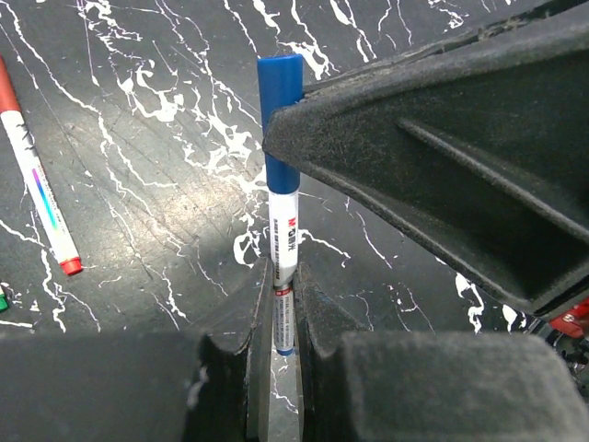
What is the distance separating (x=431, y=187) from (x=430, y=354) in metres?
0.066

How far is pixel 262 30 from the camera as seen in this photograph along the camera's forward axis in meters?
0.285

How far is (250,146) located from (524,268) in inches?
8.16

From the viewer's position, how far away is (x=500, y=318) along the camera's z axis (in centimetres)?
32.5

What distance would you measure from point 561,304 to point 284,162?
0.075m

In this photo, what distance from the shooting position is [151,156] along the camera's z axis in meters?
0.239

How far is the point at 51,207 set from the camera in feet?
0.674

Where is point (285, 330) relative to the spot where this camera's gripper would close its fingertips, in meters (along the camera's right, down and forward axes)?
(0.001, 0.028, 0.009)

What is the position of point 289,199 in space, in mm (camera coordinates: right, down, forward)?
(0, -8, 117)

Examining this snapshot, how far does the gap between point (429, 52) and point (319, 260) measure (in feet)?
0.641

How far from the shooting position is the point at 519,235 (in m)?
0.090

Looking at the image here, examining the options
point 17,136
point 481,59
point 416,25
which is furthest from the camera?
point 416,25

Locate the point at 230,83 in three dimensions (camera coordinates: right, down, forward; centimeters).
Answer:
(-4.3, -10.4, 26.7)

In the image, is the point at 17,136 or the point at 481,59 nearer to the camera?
the point at 481,59

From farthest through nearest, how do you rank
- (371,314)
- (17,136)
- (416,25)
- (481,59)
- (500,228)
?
(416,25), (371,314), (17,136), (500,228), (481,59)

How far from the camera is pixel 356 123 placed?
0.290 feet

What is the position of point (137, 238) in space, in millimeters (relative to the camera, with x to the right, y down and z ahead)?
(-95, 9, 227)

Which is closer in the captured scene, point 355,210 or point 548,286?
point 548,286

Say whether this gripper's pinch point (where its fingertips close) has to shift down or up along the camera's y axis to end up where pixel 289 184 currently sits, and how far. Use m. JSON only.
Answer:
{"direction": "up", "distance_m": 0.031}

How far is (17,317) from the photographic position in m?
0.198

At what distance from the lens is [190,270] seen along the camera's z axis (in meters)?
0.236

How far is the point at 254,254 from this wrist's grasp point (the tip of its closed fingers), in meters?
0.106

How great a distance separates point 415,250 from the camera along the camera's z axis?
0.303m

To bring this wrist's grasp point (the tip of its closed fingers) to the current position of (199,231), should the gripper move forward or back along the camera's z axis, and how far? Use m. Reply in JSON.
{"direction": "forward", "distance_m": 0.093}

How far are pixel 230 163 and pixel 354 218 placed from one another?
0.346 ft

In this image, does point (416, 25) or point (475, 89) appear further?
point (416, 25)

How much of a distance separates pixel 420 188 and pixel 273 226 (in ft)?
0.168
